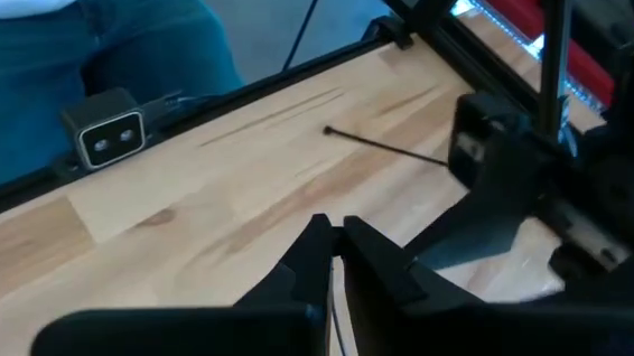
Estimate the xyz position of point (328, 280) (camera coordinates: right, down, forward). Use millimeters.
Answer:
(2, 19, 67)

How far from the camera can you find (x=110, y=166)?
0.273 metres

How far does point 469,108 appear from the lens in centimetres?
19.9

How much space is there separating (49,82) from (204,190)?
28.3 centimetres

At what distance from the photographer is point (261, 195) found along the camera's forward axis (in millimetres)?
307

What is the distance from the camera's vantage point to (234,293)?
26.2 cm

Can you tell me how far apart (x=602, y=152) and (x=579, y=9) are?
2.355 ft

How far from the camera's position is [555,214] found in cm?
16.9

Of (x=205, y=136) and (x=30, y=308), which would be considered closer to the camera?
(x=30, y=308)

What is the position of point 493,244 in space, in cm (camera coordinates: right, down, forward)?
(8.3, 3.1, 17.4)

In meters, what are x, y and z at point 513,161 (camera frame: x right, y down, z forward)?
(0.087, -0.007, 0.164)

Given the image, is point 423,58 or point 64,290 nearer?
point 64,290

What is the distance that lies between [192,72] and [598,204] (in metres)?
0.495

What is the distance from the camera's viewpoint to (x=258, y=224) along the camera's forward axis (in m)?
0.293

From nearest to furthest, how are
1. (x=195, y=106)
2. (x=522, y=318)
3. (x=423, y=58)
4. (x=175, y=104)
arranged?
(x=522, y=318) < (x=175, y=104) < (x=195, y=106) < (x=423, y=58)

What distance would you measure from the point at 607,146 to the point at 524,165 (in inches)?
1.24

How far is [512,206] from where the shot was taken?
0.539 ft

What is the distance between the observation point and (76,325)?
0.033 metres

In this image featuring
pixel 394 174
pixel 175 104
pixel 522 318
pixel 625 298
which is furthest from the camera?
pixel 394 174

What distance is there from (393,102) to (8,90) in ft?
1.397

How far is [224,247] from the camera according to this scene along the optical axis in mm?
275

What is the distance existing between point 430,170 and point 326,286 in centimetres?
34.5

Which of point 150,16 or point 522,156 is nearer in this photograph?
point 522,156
